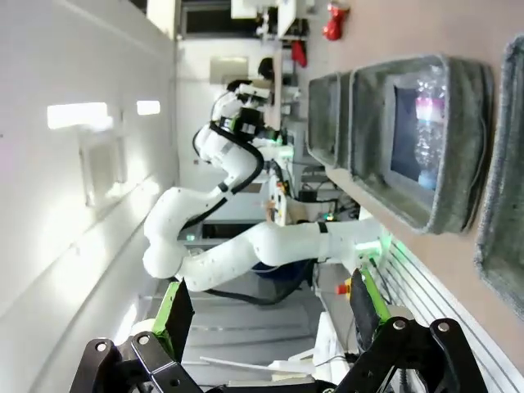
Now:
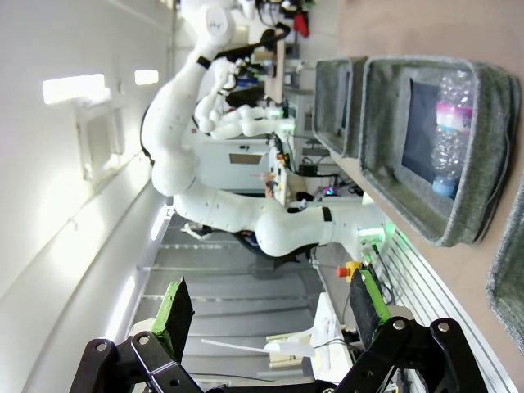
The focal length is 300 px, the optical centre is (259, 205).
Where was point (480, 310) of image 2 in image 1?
[481, 312]
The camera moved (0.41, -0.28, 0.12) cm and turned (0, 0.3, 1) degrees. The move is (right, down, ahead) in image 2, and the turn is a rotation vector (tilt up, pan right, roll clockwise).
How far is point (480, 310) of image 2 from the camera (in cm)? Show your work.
Same point in image 1: (481, 312)
Lens distortion: too large to triangulate
Depth by eye ≈ 29.7 cm
